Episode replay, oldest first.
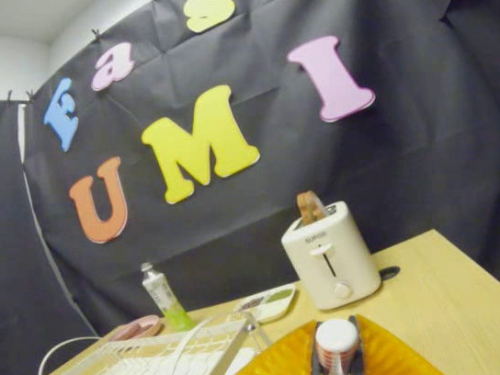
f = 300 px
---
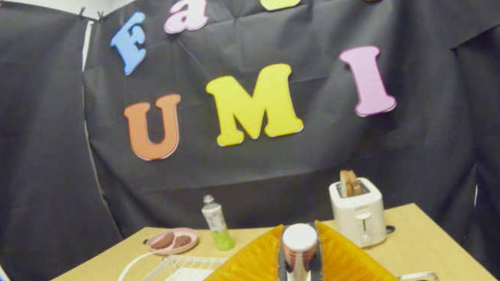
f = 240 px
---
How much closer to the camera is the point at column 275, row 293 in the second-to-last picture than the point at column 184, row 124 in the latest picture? 0.38 m
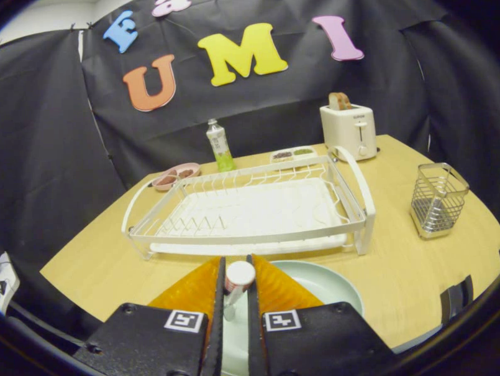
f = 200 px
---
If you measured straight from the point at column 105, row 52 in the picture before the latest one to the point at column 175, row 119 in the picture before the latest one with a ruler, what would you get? 0.68 m
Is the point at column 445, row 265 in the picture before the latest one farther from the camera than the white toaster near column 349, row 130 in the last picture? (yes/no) No
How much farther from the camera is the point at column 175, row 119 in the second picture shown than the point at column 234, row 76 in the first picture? 0.14 m
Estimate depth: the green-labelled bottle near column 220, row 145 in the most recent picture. 0.63 m
